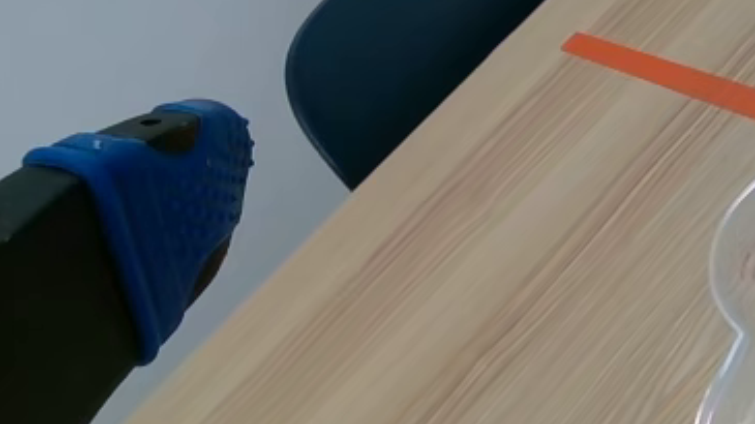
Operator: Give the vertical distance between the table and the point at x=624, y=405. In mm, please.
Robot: around 0 millimeters
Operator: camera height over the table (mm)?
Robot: around 327 millimeters
